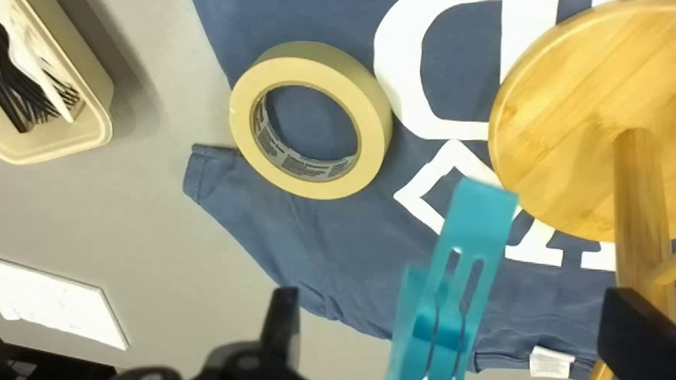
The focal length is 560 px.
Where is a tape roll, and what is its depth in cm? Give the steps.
Location: (311, 64)
Edges: (254, 63), (371, 179)
Span in the image = sqrt((371 - 254)**2 + (179 - 63)**2) = 165 px
Real span ~ 11.1 cm
Distance = focal length * real span / span in the image = 560 * 11.1 / 165 = 37.7 cm
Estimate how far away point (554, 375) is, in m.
0.495
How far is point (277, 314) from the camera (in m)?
0.138
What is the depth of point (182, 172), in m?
0.502
